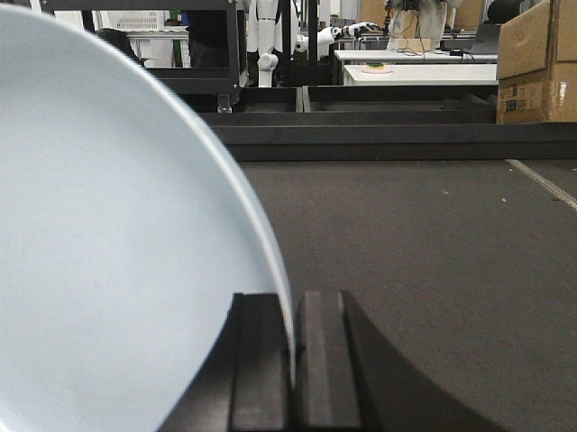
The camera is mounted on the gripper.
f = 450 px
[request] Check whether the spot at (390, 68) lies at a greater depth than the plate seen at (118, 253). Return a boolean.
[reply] True
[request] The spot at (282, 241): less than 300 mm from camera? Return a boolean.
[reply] False
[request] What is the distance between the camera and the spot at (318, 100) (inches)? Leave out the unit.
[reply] 73.8
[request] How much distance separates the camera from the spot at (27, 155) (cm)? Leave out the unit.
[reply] 14.3
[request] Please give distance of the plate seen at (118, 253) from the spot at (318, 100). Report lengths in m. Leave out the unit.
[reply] 1.797
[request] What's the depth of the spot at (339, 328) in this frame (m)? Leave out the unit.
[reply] 0.092
